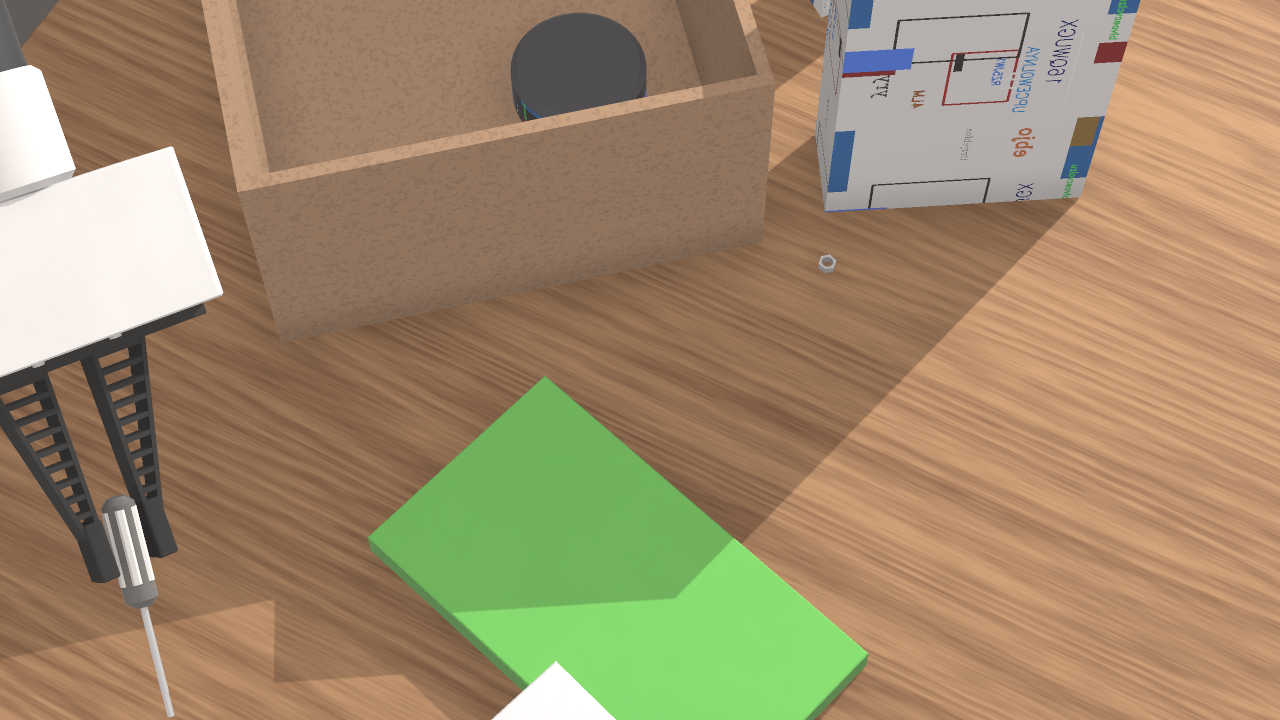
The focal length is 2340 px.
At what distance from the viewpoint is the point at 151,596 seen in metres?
0.95

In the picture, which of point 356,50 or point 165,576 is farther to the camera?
point 356,50

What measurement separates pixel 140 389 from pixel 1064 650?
589 mm

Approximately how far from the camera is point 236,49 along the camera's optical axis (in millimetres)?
1487

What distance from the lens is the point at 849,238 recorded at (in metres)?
1.44

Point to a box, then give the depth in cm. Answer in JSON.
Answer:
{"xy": [608, 577], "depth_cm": 131.5}

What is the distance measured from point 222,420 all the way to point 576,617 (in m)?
0.25

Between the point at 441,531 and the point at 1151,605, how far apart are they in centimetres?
40.5

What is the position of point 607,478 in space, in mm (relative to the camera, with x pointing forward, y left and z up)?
(1344, 19, -68)

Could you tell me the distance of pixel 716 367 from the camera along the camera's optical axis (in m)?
1.40

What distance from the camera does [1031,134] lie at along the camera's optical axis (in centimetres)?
138.9

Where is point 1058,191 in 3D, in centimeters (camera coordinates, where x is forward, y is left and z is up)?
(144.8, -25.9, 10.4)

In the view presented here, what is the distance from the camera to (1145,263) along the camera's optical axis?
1.43 metres

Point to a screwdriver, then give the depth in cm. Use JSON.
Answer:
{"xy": [134, 571], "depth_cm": 94.6}

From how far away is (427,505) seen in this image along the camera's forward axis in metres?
1.34

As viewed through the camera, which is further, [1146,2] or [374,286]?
[1146,2]

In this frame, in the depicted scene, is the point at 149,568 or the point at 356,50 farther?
the point at 356,50

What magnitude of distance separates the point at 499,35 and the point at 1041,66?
1.218 feet

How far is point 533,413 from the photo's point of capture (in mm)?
1364
